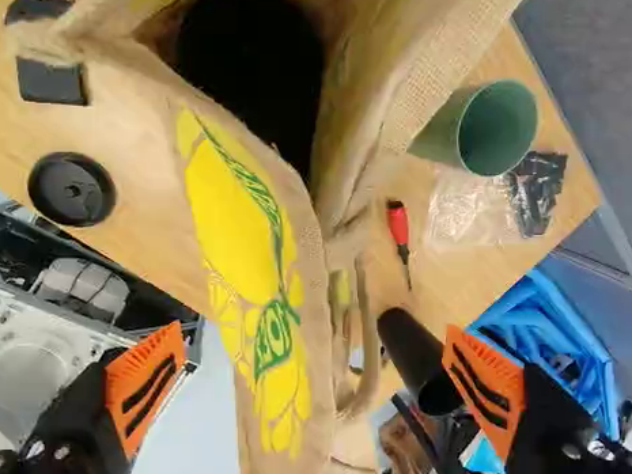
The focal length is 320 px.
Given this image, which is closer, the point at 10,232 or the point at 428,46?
the point at 428,46

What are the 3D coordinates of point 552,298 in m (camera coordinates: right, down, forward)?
(0.925, 0.241, 1.255)

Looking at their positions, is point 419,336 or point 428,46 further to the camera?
point 419,336

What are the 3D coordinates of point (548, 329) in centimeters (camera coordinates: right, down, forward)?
(93.8, 37.5, 128.6)

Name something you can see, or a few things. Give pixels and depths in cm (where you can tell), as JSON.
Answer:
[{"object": "green cup", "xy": [498, 126], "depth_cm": 35.3}, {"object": "bag", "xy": [234, 223], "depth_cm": 31.5}, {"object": "red screwdriver", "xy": [398, 228], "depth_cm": 49.3}, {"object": "handle", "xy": [364, 332]}]

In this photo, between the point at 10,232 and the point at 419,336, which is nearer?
the point at 419,336

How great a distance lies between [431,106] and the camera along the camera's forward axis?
163mm

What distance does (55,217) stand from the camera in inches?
15.48

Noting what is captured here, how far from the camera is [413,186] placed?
1.603 ft

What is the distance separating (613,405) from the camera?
1.484 m

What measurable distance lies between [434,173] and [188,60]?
347mm

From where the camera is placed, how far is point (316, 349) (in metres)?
0.201

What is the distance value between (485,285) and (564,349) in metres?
1.330

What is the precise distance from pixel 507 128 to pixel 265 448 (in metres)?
0.399

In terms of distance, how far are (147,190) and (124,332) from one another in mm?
385

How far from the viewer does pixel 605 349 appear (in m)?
1.403

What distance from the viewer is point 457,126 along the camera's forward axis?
30.2 cm

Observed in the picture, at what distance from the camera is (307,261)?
17.8cm
